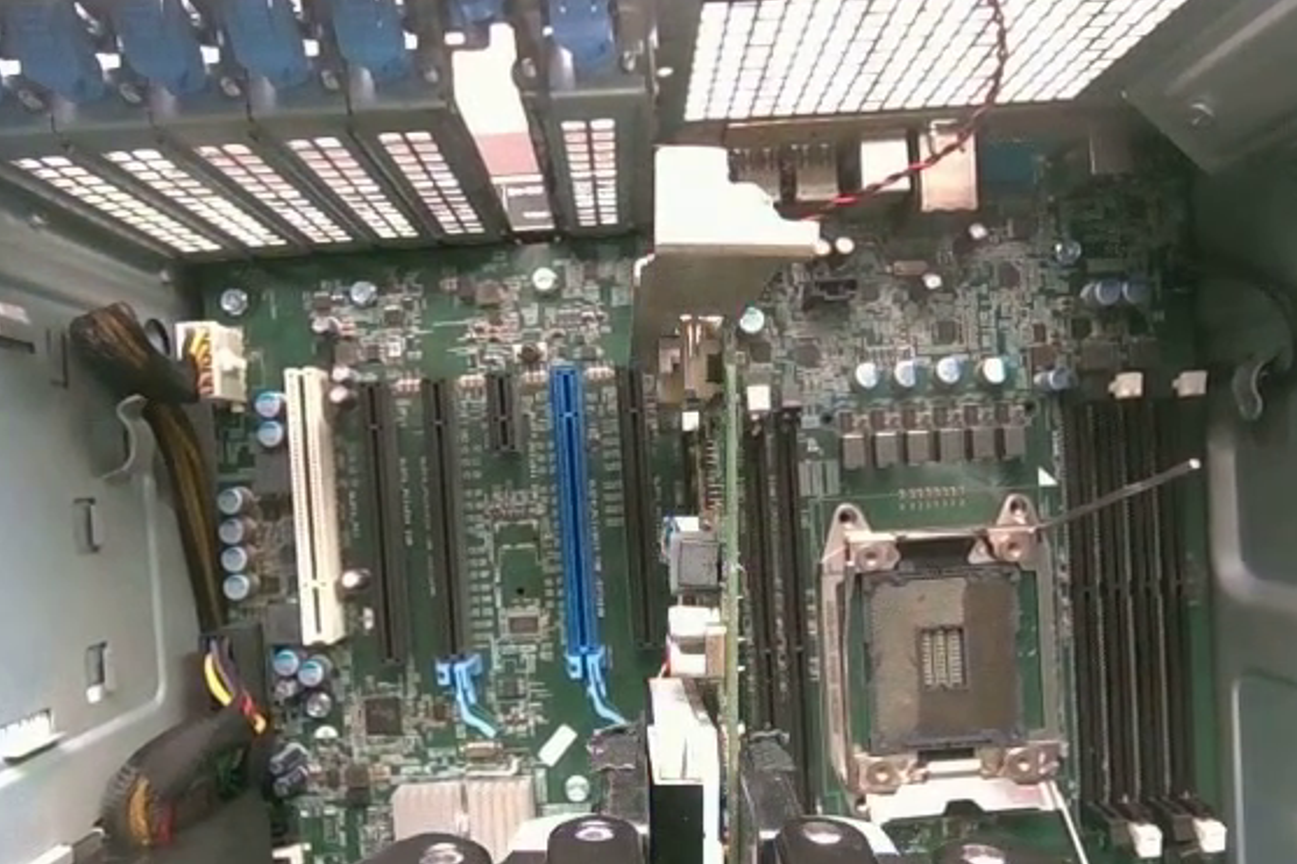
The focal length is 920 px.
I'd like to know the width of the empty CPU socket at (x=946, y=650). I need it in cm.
5.1 cm
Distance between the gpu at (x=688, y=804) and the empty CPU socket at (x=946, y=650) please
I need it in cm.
19.3 cm
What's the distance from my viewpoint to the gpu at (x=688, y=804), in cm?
13.0 cm
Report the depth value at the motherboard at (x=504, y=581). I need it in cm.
29.8 cm
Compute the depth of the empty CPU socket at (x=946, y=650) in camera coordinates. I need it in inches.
11.8 in
